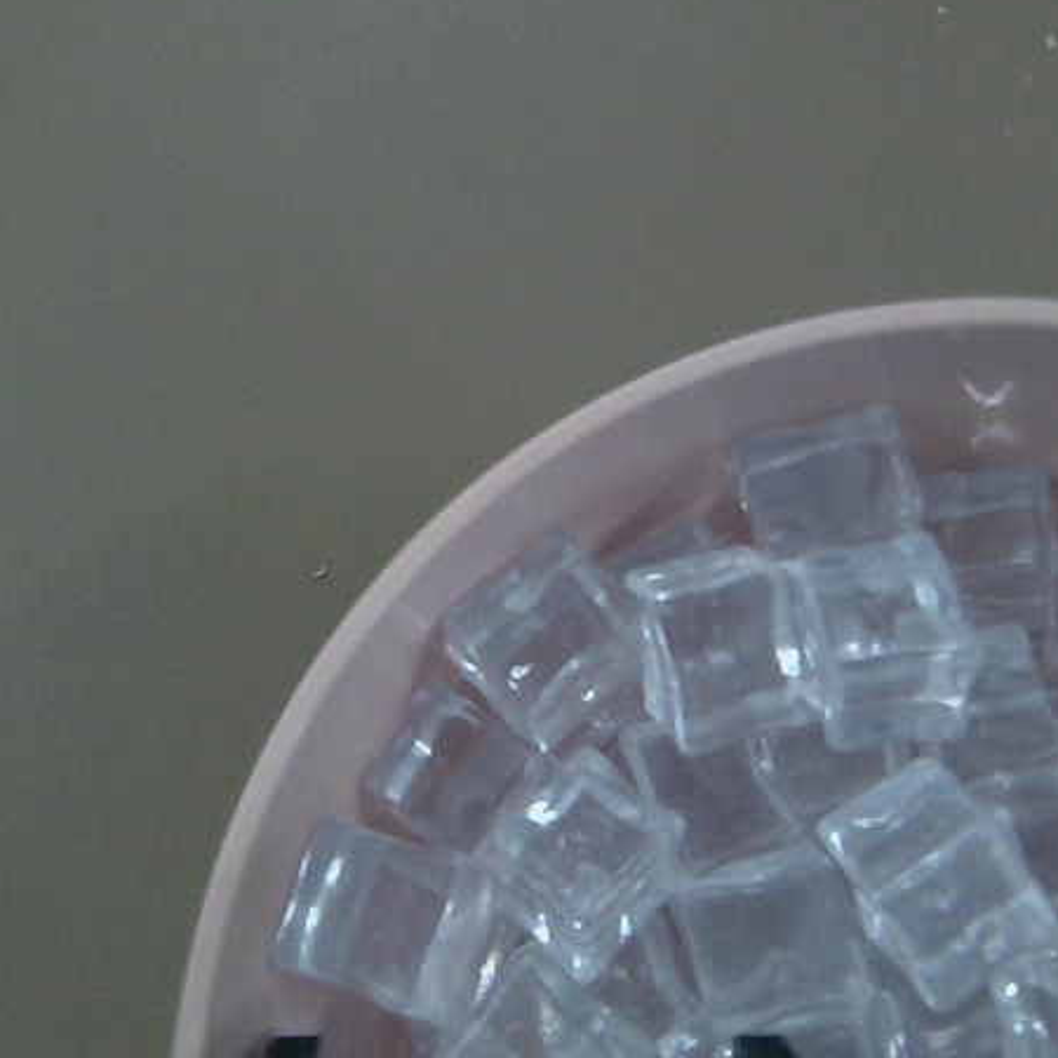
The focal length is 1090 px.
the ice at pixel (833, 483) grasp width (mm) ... 18
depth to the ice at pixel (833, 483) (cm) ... 16.4
